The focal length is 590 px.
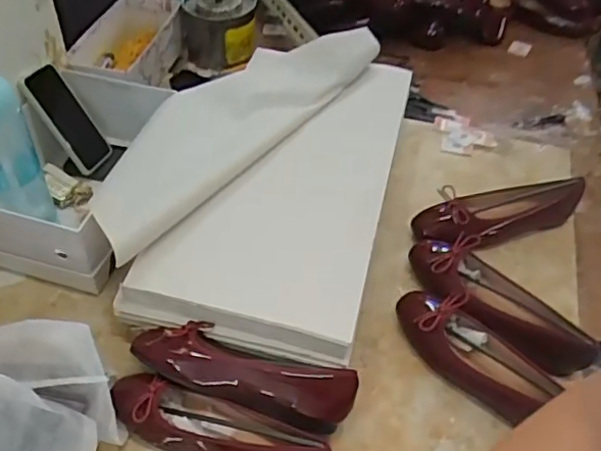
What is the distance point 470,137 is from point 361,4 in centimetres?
31.5

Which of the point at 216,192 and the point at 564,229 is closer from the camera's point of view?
the point at 216,192

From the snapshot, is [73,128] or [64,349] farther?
[73,128]

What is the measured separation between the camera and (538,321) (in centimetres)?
69.4

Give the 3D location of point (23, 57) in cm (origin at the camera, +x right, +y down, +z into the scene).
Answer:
(-38.7, -23.5, 80.1)

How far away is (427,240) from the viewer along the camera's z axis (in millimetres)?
821

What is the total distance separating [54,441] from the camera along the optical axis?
0.525 m

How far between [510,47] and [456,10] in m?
0.144

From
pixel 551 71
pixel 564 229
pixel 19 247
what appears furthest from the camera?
pixel 551 71

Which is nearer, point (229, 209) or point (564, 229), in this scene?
point (229, 209)

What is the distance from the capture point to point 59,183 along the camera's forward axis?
0.840 meters

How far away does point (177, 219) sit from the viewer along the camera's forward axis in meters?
0.716

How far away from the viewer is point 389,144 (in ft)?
3.082

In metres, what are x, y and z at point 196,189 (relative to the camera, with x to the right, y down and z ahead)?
(-0.131, -0.045, 0.729)

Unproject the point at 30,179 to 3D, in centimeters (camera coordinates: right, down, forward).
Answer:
(-35.4, -6.1, 74.5)

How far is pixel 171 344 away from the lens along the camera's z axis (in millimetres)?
626

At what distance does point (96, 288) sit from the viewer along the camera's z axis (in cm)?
73.6

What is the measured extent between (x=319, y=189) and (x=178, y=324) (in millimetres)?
337

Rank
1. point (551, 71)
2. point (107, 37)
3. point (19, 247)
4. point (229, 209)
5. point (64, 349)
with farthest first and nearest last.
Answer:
point (551, 71), point (107, 37), point (229, 209), point (19, 247), point (64, 349)

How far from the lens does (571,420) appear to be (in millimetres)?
378

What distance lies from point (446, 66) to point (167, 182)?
0.682m

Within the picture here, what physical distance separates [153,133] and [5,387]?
31.3 centimetres

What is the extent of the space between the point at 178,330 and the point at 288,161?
0.315m
